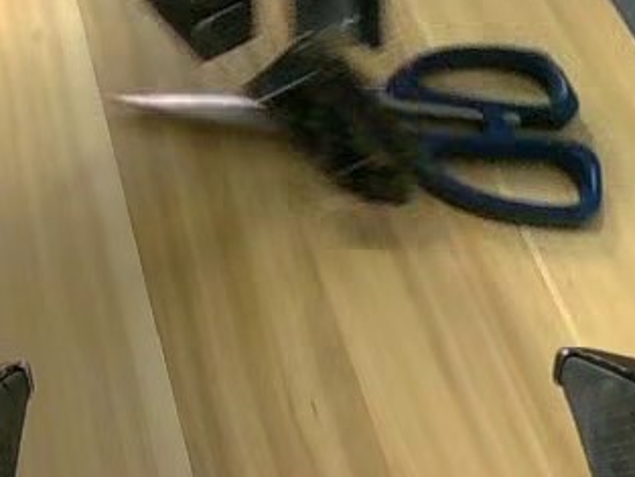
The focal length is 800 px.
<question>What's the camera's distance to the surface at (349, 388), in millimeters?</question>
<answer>about 255 millimeters</answer>
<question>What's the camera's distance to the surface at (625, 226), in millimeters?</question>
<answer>about 320 millimeters</answer>
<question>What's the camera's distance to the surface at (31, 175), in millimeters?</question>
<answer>about 265 millimeters</answer>
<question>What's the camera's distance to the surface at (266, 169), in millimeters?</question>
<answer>about 292 millimeters</answer>
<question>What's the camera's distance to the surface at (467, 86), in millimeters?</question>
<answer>about 329 millimeters</answer>
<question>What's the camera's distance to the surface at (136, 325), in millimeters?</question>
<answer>about 246 millimeters</answer>
